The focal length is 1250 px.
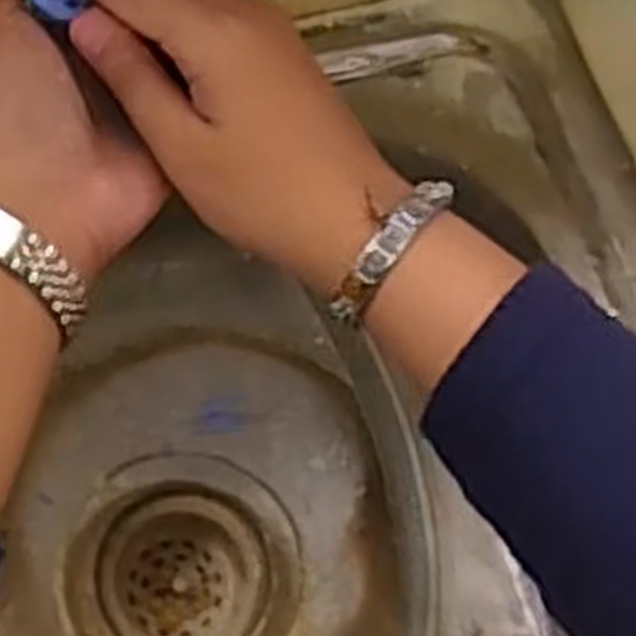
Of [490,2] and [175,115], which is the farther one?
[490,2]

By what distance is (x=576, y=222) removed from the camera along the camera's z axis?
538 millimetres

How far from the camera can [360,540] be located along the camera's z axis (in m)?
0.593

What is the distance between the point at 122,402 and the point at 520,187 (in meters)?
0.213

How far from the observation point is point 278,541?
59.0 centimetres

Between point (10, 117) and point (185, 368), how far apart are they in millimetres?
268

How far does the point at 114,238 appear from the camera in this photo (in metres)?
0.384

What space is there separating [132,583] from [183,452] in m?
0.084

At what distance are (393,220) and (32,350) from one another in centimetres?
11.3

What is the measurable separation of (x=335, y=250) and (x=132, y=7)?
0.096 metres

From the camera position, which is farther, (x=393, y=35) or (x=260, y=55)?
(x=393, y=35)

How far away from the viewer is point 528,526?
37.6 centimetres

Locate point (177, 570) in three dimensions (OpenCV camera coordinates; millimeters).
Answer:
(-72, 128, 644)

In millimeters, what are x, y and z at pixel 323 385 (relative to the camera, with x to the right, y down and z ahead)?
(3, 33, 616)

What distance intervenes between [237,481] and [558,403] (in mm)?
266

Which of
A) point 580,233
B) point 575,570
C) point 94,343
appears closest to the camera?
point 575,570

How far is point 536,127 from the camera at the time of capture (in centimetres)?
55.0

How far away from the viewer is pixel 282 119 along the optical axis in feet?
1.224

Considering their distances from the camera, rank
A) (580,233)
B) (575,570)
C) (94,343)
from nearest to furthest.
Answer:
(575,570)
(580,233)
(94,343)

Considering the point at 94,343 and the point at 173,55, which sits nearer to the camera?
the point at 173,55

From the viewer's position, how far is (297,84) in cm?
37.5

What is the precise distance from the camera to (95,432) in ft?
1.946

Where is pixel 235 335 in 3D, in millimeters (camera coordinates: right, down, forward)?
(-41, 9, 622)
